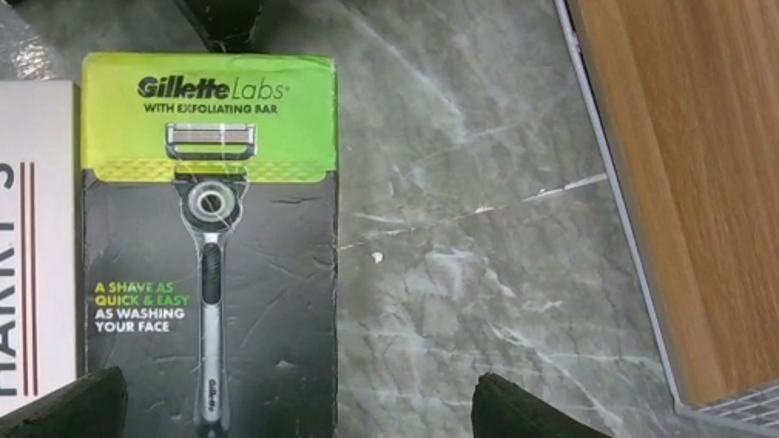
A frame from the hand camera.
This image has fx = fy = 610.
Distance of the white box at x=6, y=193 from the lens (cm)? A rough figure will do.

About 25 cm.

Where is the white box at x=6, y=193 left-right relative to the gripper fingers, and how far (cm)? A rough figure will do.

It's 12 cm to the left.

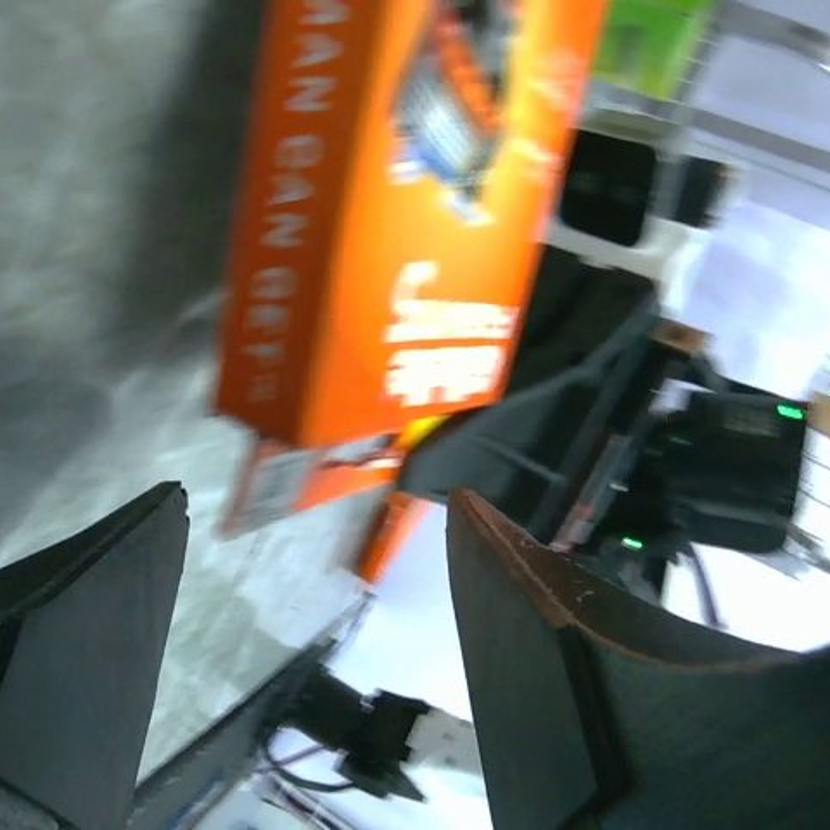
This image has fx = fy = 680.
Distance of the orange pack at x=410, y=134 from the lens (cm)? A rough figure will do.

About 12 cm.

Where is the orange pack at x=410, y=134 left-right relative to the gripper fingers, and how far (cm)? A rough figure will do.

It's 2 cm to the right.

